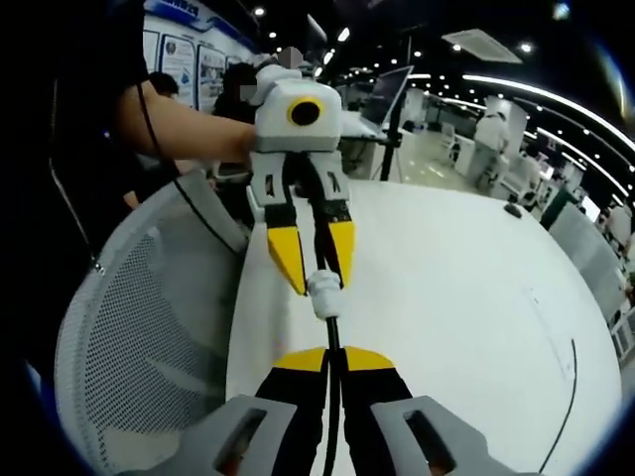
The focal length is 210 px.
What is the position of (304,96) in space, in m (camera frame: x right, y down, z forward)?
(-0.017, -0.119, 0.136)

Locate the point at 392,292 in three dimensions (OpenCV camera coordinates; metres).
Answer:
(0.102, 0.070, 0.306)

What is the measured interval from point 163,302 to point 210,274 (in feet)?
0.302

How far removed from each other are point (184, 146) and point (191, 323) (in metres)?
0.241

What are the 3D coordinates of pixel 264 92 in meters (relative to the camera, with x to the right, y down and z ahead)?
(-0.054, -0.136, 0.145)

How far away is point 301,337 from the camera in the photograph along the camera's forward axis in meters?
0.241

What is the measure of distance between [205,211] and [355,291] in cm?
25.9

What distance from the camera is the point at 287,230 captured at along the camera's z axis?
14.8cm

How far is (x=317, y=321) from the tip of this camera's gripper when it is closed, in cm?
14.1

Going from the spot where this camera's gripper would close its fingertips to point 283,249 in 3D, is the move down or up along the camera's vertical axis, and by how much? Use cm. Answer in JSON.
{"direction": "up", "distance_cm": 6.0}

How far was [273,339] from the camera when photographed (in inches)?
9.29

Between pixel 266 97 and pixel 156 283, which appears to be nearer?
pixel 266 97

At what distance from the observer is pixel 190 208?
10.24 inches

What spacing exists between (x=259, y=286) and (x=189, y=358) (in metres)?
0.150

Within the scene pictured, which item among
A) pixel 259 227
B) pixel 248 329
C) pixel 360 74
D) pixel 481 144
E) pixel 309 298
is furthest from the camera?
pixel 360 74

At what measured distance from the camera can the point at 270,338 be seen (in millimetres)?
236

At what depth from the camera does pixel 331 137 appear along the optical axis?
0.175 metres

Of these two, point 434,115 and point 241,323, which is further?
point 434,115

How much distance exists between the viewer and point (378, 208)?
19.60 inches

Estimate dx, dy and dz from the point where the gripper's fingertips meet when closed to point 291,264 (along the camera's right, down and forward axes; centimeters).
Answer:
(-2.7, -5.0, 1.4)

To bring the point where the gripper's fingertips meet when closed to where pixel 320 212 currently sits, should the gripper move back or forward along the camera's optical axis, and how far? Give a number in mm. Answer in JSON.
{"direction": "forward", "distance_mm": 38}

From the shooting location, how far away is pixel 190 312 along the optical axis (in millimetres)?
211

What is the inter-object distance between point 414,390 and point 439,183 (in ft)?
11.940

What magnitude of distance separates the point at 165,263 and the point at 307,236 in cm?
25.3

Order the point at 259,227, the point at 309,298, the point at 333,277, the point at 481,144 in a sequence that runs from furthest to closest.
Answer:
the point at 481,144 → the point at 259,227 → the point at 309,298 → the point at 333,277

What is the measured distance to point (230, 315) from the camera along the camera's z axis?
0.273 meters
